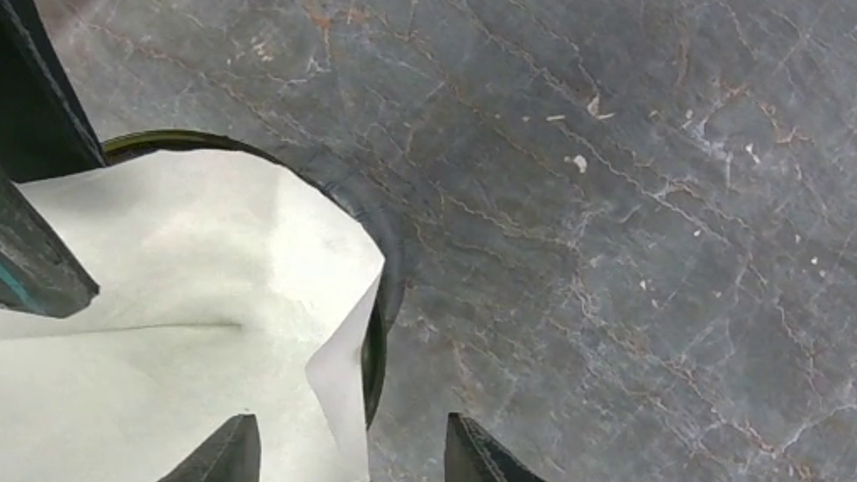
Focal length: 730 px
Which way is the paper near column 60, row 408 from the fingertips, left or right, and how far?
Left by 68mm

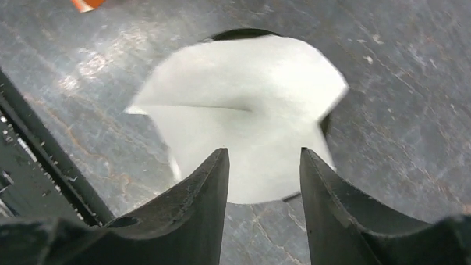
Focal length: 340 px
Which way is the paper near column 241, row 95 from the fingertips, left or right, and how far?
Left by 13mm

